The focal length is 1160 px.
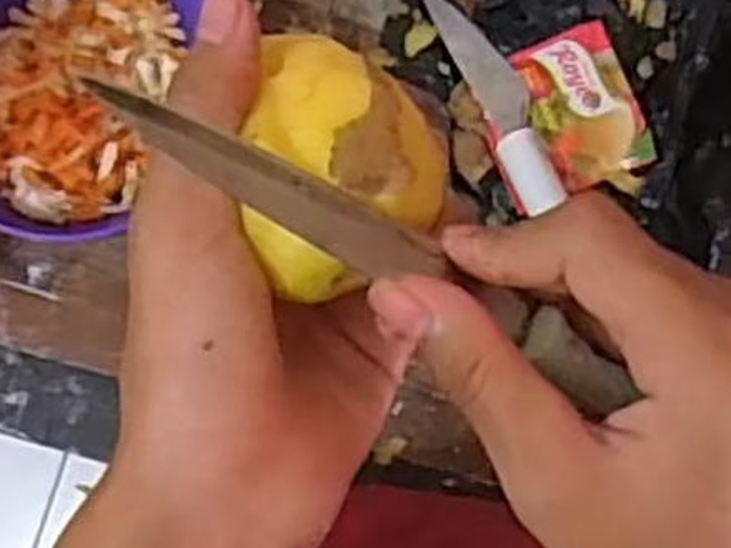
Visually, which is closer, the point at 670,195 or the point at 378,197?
the point at 378,197

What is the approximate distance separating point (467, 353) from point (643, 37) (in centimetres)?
39.1

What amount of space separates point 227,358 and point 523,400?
0.071 m

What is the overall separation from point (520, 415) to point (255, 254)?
77 mm

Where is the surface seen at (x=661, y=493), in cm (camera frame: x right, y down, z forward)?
(6.6, 4.9, 25.3)

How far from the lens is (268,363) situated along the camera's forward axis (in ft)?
0.945

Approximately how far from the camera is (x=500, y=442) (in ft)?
0.861

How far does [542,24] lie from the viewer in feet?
2.001

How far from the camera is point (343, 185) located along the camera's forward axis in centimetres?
27.8

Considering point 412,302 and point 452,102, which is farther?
point 452,102

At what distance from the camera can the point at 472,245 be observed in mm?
278

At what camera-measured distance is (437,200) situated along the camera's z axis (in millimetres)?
295

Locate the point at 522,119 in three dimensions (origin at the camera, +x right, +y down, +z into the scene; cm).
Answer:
(8.2, -8.1, 61.0)

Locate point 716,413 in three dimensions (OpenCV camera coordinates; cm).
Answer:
(7.6, 3.0, 24.5)

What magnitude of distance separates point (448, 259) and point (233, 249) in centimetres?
5.2

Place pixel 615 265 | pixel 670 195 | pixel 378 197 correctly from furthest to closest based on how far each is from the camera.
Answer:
pixel 670 195 > pixel 378 197 > pixel 615 265

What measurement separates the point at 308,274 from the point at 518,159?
324 mm

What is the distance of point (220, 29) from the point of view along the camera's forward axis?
0.939 feet

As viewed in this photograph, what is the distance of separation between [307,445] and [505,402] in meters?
0.057

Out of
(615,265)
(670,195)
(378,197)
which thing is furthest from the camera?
(670,195)

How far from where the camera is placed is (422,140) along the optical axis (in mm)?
288

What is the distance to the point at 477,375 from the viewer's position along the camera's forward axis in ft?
0.865
